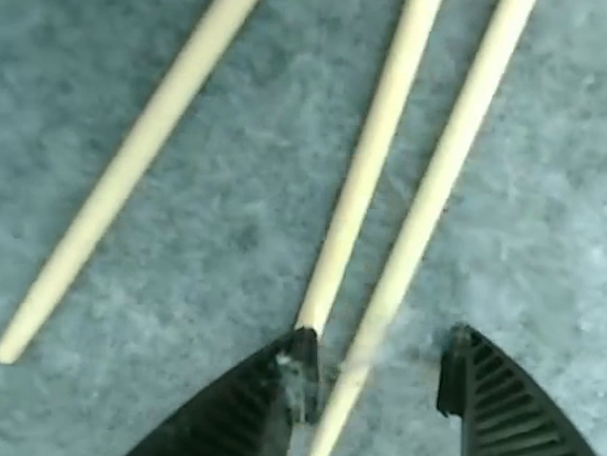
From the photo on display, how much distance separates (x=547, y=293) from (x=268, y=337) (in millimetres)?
63

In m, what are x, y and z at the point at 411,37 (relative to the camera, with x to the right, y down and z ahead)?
(0.021, -0.037, 0.115)

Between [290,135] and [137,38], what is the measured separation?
0.115ft

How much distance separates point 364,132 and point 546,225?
0.044 m

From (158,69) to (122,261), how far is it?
0.137 ft

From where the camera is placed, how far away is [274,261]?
130 mm

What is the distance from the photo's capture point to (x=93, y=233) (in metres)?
0.130

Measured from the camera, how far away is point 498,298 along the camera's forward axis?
0.415 feet

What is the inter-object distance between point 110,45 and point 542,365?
0.114 meters

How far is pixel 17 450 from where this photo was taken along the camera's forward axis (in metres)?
0.145

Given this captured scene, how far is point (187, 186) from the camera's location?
5.04 inches

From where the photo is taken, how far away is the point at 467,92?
0.116 metres

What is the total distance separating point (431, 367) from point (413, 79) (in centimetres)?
6.4

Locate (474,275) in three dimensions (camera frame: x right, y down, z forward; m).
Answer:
(0.037, 0.010, 0.126)

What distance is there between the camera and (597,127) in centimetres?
11.7

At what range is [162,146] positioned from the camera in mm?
126

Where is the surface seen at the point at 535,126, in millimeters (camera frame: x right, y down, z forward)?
(48, -21, 118)

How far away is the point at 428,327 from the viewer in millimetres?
129
